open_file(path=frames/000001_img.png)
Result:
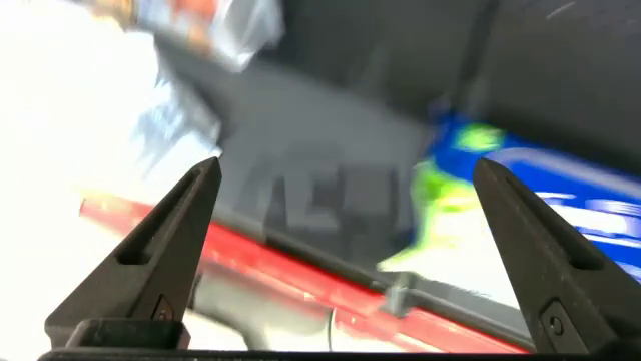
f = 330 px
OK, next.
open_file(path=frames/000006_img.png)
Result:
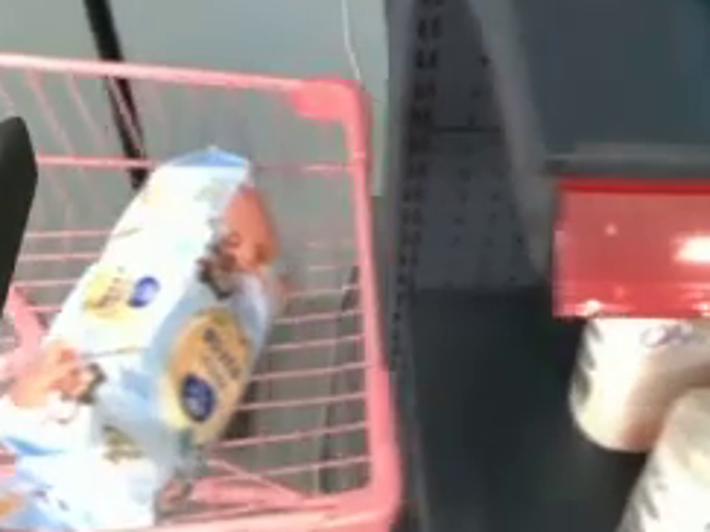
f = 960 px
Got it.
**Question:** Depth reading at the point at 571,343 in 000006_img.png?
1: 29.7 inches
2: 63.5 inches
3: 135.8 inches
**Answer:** 1

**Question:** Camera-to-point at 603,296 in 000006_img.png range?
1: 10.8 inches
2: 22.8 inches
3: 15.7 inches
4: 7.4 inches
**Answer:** 1

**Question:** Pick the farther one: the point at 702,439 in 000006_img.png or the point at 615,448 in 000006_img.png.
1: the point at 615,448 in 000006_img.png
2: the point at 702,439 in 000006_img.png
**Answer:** 1

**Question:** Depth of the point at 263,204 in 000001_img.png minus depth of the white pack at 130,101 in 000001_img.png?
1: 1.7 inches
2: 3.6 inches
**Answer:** 2

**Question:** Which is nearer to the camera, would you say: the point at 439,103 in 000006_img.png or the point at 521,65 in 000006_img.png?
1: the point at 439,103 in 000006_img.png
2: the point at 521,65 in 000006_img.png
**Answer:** 2

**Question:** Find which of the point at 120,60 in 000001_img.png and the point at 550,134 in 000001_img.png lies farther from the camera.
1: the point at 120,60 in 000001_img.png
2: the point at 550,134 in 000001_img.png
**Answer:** 2

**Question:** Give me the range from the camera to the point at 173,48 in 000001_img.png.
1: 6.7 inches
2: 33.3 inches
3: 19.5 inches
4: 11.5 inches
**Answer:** 4

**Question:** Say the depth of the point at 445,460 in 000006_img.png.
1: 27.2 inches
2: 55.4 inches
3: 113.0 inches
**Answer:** 1

